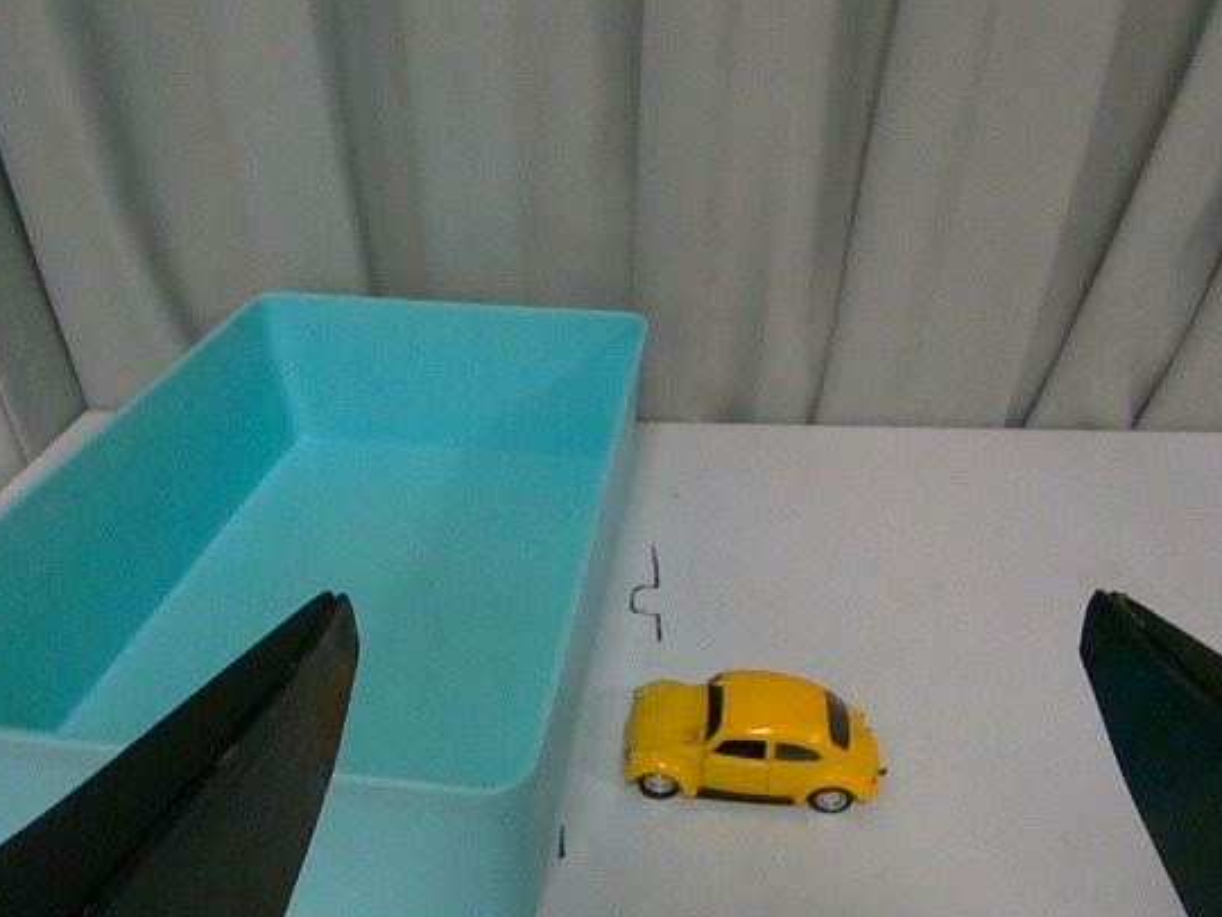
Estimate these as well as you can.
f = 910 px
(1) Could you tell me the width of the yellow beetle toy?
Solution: 5.0 cm
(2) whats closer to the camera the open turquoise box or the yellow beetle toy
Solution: The yellow beetle toy
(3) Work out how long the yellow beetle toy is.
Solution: 10.4 cm
